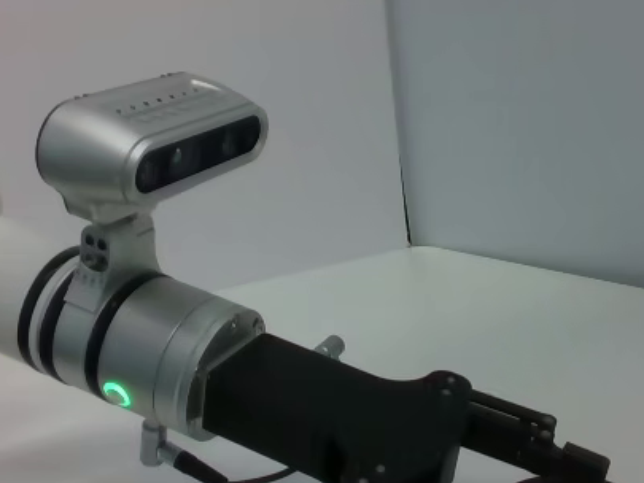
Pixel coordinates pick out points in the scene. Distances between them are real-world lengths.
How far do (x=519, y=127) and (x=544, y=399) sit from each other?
0.355m

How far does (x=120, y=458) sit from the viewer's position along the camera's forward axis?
0.522 m

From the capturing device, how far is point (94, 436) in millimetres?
564

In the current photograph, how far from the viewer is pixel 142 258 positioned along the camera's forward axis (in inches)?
15.51

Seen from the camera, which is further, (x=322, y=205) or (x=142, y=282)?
(x=322, y=205)

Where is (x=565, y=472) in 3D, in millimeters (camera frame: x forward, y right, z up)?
(353, 91, -87)

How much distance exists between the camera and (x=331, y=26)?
933 millimetres

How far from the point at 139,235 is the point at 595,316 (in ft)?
1.288

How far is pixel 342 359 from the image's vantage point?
0.646 m

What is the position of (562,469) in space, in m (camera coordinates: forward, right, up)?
(0.353, 0.090, -0.085)

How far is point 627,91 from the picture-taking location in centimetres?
70.9

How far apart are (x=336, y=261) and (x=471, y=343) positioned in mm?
332

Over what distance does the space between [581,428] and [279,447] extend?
0.196 metres

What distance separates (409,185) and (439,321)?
30.8 centimetres

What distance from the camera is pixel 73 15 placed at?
0.823 m

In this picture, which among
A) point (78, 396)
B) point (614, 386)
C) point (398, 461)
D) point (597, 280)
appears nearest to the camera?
point (398, 461)

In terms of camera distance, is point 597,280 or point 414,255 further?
point 414,255

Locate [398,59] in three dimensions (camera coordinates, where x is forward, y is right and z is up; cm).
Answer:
(96.3, 7.6, 18.2)

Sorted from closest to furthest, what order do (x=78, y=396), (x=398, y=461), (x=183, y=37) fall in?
(x=398, y=461) < (x=78, y=396) < (x=183, y=37)

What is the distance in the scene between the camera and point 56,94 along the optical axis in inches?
32.43

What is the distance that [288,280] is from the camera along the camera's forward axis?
2.992ft

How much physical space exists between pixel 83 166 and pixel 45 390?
1.162 feet

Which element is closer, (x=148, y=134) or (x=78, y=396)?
(x=148, y=134)
